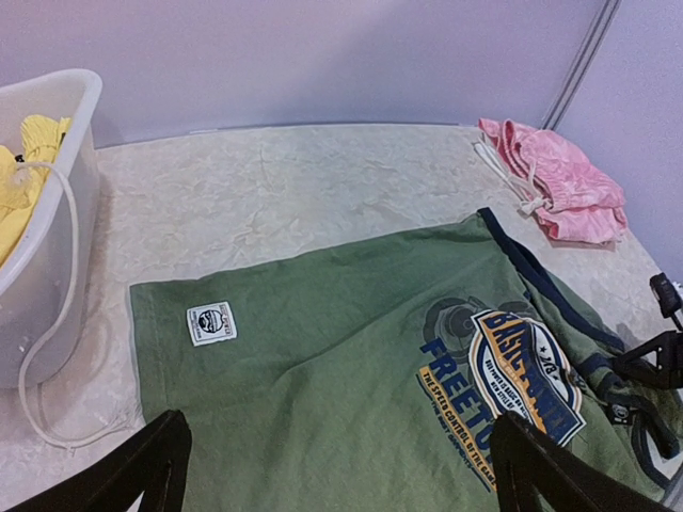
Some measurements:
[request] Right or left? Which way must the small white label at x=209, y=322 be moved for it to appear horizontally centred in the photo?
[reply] Right.
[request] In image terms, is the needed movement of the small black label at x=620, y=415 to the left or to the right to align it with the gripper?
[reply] Left.
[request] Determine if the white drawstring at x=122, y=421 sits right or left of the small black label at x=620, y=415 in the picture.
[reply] Left.
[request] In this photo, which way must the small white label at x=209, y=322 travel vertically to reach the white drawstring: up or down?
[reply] Down.
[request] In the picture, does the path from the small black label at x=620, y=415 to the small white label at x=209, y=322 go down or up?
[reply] Up.
